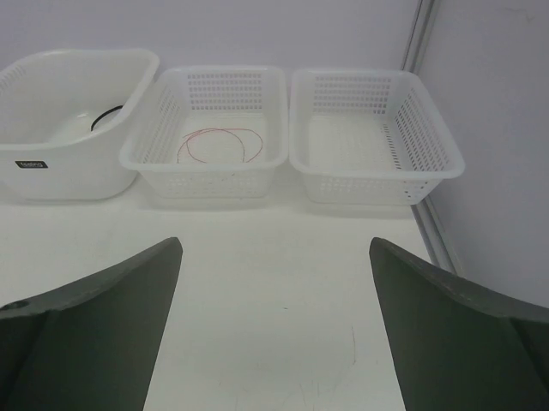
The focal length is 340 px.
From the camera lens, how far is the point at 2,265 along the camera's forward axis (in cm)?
50.1

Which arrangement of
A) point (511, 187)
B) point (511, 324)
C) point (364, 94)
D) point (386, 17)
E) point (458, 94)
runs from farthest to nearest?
point (364, 94) → point (386, 17) → point (458, 94) → point (511, 187) → point (511, 324)

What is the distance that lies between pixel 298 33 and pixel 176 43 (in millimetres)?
255

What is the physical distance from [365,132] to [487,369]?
0.705m

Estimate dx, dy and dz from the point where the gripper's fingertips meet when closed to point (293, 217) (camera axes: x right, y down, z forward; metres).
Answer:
(0.032, -0.006, 0.415)

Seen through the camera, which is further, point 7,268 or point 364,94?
point 364,94

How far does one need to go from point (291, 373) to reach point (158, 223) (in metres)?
0.320

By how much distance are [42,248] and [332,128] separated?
23.13 inches

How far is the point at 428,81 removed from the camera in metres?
0.663

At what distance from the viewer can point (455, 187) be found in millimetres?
556

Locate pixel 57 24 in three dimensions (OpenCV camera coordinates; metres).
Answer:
(-0.440, -0.374, 0.667)

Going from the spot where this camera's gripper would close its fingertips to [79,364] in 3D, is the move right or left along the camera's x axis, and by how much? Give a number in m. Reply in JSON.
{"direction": "left", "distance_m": 0.043}

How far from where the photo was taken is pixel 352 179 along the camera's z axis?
502mm

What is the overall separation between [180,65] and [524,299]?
0.741 meters

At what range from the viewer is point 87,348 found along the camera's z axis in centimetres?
7.9

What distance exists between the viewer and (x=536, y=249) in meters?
0.387

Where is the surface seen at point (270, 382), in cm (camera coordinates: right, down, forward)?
(-0.6, 20.1, 38.8)

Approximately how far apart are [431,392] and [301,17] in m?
0.716

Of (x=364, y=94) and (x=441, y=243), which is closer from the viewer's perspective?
(x=441, y=243)

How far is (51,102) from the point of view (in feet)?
2.348

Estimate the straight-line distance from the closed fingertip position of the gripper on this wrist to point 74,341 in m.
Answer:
0.088

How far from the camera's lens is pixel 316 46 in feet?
2.304

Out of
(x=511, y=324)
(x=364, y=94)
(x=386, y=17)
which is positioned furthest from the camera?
(x=364, y=94)

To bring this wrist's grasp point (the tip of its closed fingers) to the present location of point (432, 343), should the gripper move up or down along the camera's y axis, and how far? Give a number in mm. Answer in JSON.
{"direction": "down", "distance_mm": 19}

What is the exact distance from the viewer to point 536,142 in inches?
15.29

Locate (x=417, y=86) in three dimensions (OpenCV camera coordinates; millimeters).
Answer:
(286, -250, 670)
